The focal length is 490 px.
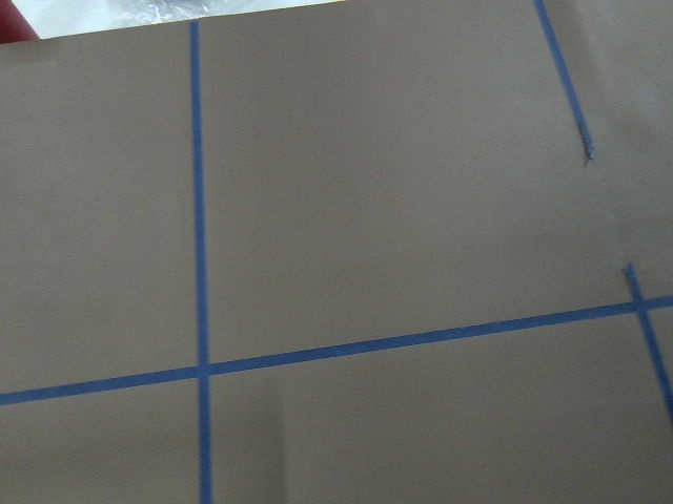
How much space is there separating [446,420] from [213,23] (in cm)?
46.9

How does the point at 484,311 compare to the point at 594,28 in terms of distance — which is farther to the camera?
the point at 594,28

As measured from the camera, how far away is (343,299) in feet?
1.46

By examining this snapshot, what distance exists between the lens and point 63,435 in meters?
0.40

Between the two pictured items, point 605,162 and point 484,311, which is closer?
point 484,311

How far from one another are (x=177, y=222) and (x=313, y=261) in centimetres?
13.5

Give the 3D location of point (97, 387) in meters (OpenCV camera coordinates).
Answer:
(-0.202, 0.112, 0.412)

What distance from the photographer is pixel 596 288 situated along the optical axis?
45.7cm

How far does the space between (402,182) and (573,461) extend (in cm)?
28.9

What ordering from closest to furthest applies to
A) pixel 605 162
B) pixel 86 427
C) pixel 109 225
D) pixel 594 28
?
pixel 86 427 < pixel 109 225 < pixel 605 162 < pixel 594 28

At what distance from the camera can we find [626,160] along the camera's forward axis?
499 mm

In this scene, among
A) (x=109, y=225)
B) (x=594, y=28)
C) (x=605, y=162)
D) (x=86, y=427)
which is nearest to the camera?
(x=86, y=427)

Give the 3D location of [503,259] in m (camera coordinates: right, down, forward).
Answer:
(0.157, 0.005, 0.461)

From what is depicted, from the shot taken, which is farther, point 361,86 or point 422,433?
point 361,86

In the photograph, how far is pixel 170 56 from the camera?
1.700ft

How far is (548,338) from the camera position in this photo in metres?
0.44

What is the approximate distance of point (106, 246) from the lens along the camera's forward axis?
0.45 m

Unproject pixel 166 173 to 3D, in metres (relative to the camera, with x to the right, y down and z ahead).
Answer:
(-0.166, -0.079, 0.476)

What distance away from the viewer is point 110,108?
1.626 feet

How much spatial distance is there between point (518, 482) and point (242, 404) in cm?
23.8

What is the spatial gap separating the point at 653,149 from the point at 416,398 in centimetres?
35.9

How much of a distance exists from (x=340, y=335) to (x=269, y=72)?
0.29m

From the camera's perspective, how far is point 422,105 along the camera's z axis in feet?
1.68
